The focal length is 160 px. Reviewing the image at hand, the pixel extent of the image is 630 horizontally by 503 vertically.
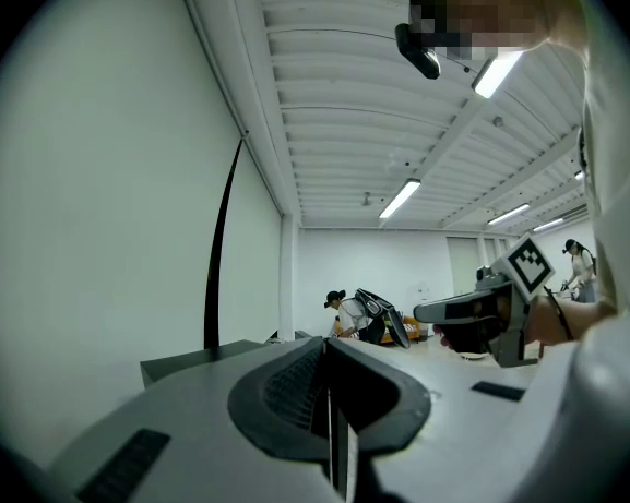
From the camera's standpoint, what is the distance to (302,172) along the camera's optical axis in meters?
2.440

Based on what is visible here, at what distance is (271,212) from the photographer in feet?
7.979

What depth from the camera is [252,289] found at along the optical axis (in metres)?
1.650

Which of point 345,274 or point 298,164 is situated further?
point 345,274

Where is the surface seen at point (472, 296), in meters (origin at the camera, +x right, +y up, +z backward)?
(0.190, -0.054, -0.147)

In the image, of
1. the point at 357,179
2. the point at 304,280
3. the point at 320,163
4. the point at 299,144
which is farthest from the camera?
the point at 304,280

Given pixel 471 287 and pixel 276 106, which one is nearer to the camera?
pixel 276 106

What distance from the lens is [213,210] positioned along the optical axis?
40.51 inches

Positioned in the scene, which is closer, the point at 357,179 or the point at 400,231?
the point at 357,179

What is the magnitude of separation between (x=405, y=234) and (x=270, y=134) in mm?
4090

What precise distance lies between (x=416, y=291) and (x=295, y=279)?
3.167 m

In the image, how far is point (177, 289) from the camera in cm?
69.9

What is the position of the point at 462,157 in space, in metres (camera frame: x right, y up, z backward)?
(2.181, 1.443, -1.748)

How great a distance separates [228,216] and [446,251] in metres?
5.442

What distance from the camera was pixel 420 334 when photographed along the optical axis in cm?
310.1

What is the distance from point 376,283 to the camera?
3856 millimetres

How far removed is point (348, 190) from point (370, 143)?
1124 millimetres

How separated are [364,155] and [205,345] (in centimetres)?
264.4

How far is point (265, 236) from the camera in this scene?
2155 mm

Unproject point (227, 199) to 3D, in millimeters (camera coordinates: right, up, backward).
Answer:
(-676, 406, -1175)

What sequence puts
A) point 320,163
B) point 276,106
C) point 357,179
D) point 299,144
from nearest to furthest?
point 276,106, point 299,144, point 320,163, point 357,179

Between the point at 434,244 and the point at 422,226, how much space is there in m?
0.694

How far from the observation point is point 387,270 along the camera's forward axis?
393.9cm
